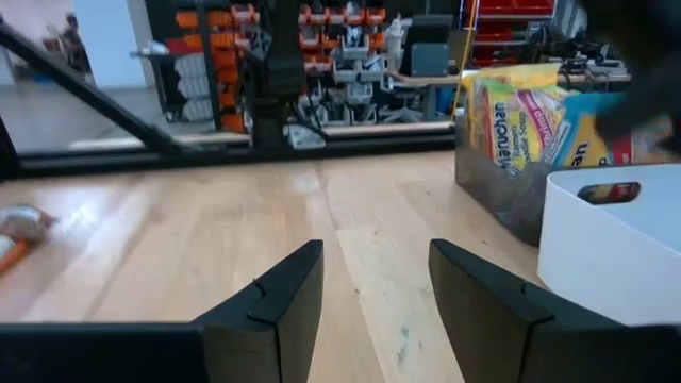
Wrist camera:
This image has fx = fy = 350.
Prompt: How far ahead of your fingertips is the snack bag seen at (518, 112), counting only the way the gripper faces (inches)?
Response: 11.7 in from the fingertips.

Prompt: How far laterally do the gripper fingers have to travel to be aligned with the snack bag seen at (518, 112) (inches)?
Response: It's 7.3 in right.

